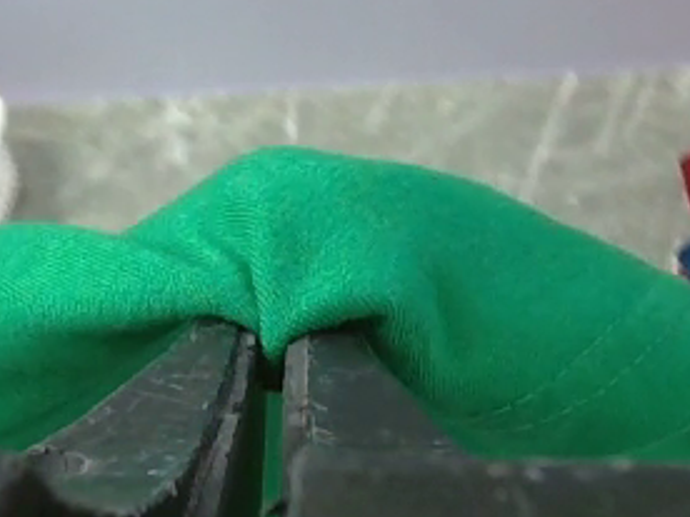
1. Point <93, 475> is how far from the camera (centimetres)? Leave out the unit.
7.2
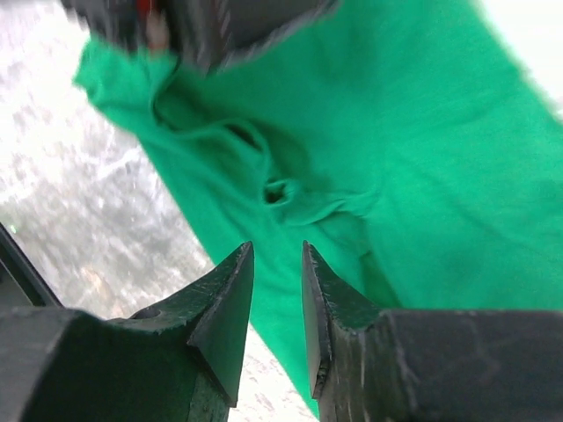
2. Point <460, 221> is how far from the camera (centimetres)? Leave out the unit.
19.1
